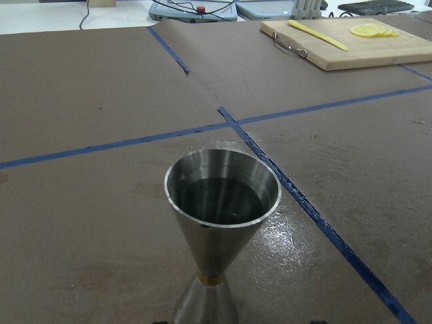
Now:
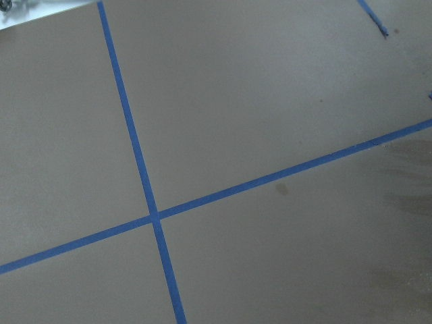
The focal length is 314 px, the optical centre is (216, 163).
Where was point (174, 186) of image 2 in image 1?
out of view
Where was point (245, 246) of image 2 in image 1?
out of view
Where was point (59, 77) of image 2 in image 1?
out of view
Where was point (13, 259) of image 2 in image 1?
out of view
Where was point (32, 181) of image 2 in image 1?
out of view
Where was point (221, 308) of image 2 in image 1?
out of view
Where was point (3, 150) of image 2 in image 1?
out of view
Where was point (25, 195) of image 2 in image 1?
out of view
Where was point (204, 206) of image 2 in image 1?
out of view
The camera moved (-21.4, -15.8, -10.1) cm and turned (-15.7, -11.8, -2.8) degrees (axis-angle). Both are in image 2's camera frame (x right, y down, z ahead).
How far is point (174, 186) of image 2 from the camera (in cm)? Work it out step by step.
In image 1: out of view, so can't triangulate
Estimated depth ≈ 39.8 cm
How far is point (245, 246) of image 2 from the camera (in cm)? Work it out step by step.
In image 1: out of view, so can't triangulate
Estimated depth ≈ 36.4 cm
